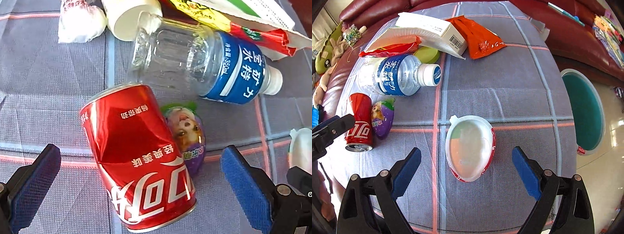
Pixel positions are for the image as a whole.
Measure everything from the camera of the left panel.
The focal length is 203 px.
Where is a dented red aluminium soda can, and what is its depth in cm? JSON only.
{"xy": [141, 158], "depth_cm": 11.9}
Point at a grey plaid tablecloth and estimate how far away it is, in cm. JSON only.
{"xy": [20, 75], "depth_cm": 17.6}
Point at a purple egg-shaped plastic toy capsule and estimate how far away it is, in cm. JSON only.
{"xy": [186, 137], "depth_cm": 15.5}
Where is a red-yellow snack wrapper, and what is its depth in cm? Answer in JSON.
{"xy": [211, 13], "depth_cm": 14.2}
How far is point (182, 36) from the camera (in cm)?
14.5
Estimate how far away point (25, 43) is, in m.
0.190
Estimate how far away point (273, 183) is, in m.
0.069
